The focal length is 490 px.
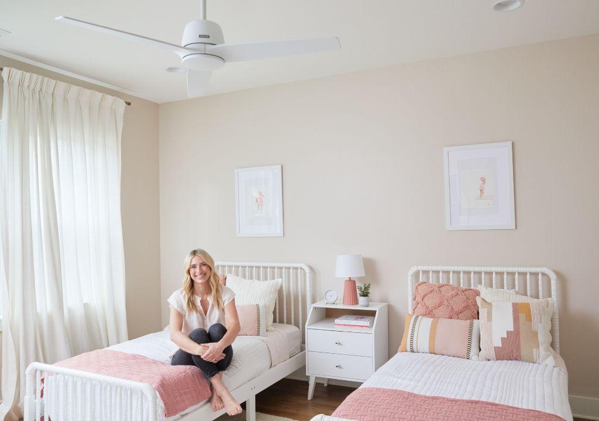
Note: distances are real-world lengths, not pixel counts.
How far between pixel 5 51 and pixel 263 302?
2637 mm

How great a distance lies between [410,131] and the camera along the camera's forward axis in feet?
12.6

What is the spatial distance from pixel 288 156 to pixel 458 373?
7.67ft

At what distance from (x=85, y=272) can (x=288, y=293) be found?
1.68m

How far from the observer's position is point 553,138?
3.43m

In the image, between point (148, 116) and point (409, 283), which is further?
point (148, 116)

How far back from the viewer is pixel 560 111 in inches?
134

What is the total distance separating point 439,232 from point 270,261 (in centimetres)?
151

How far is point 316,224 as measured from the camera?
4188 mm

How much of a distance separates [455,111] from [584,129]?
867 millimetres

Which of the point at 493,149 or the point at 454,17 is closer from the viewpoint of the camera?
the point at 454,17

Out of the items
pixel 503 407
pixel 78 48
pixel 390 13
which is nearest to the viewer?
pixel 503 407

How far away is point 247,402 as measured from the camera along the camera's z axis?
3211 mm

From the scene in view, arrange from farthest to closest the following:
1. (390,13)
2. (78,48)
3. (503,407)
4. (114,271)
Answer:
(114,271), (78,48), (390,13), (503,407)

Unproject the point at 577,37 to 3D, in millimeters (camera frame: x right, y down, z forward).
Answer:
(1906, -1187, 3371)

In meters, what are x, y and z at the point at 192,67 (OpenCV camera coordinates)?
(-0.47, -0.63, 2.15)

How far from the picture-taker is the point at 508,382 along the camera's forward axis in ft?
8.28

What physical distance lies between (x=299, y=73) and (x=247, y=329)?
2110 millimetres

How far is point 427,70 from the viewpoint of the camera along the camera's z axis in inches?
150

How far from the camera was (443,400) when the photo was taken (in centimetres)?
228

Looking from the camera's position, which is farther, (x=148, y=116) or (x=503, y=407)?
(x=148, y=116)

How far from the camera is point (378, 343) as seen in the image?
3.62 meters

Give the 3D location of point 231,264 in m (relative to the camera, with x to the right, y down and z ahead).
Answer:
(-0.62, 0.50, 4.49)
